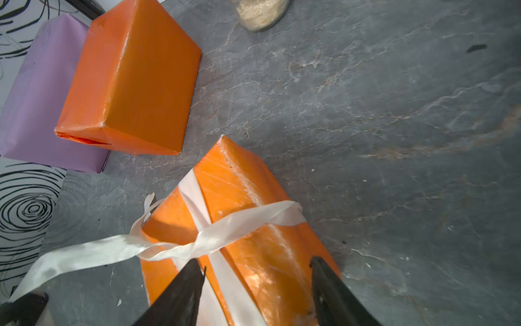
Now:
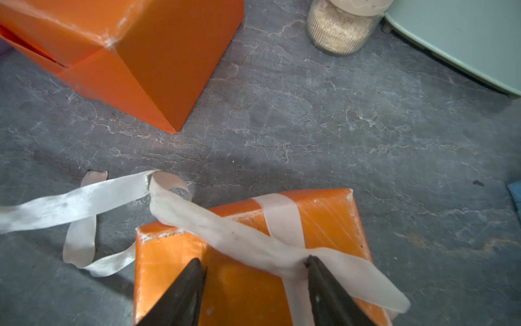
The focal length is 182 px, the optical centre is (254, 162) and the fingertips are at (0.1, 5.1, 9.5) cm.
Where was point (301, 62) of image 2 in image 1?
[245, 52]
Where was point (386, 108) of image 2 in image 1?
[328, 39]
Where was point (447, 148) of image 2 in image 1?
[416, 33]
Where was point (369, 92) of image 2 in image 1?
[308, 36]
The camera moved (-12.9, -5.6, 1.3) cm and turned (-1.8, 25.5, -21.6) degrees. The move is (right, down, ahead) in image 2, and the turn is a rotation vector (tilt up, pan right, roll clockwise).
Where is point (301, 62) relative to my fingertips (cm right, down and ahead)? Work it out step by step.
Same point in image 1: (245, 52)
Lens distortion: small
Without the rotation = (245, 52) rotated by (1.8, -25.5, 21.6) degrees = (207, 24)
Parallax in x = 207 - 301 = -94 px
Pixels from centre = 207 - 254 = -47 px
Depth = (focal length × move right - pixels from centre × move ahead) / parallax = (182 × (-12.9) - (-47) × 1.3) / (-94) = (-2347.8 - (-61.1)) / (-94) = -2286.7 / (-94) = 24.3 cm
Right of the camera ≈ 6.3 cm
Down from the camera ≈ -12.4 cm
From the fingertips = (right, down, depth) - fingertips = (6.3, -12.4, 24.3) - (0.1, 5.1, 9.5) = (6.2, -17.5, 14.8) cm
Would closing now pinch that exact spot? no
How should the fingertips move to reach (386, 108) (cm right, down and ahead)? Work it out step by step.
Same point in image 1: (328, 39)
Lens distortion: small
Without the rotation = (328, 39) rotated by (1.8, -25.5, 21.6) degrees = (282, 64)
Parallax in x = 282 - 386 = -104 px
Pixels from centre = 282 - 254 = 28 px
Depth = (focal length × move right - pixels from centre × move ahead) / parallax = (182 × (-12.9) - 28 × 1.3) / (-104) = (-2347.8 - 36.4) / (-104) = -2384.2 / (-104) = 22.9 cm
Right of the camera ≈ 16.5 cm
Down from the camera ≈ -6.3 cm
From the fingertips = (right, down, depth) - fingertips = (16.5, -6.3, 22.9) - (0.1, 5.1, 9.5) = (16.4, -11.4, 13.4) cm
Would closing now pinch that exact spot? no
